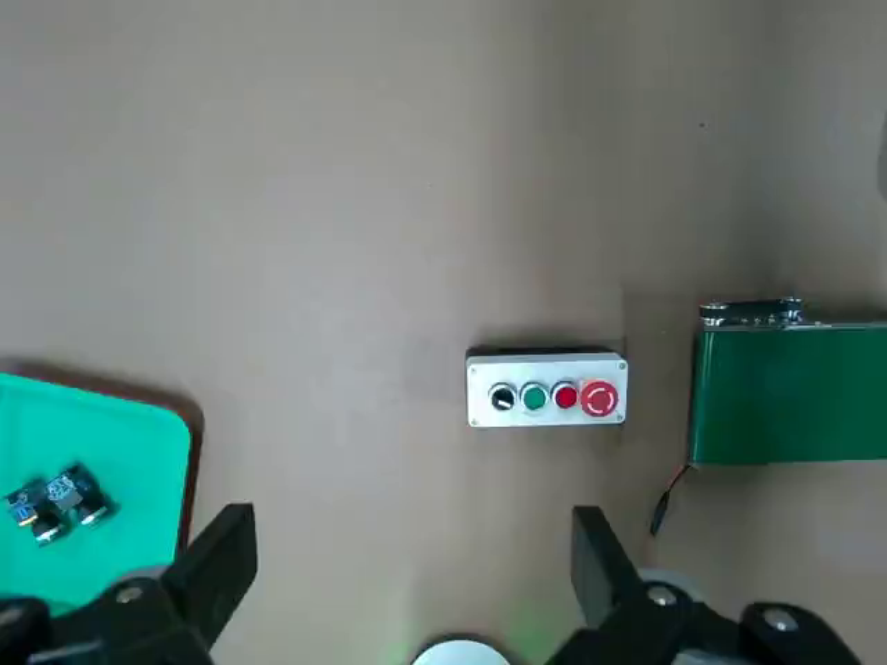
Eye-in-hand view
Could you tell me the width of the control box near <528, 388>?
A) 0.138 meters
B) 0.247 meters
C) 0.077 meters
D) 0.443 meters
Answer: C
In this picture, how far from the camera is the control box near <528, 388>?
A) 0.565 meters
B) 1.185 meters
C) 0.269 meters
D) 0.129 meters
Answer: A
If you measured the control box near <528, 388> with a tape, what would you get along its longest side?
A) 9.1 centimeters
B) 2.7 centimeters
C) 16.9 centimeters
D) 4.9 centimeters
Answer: C
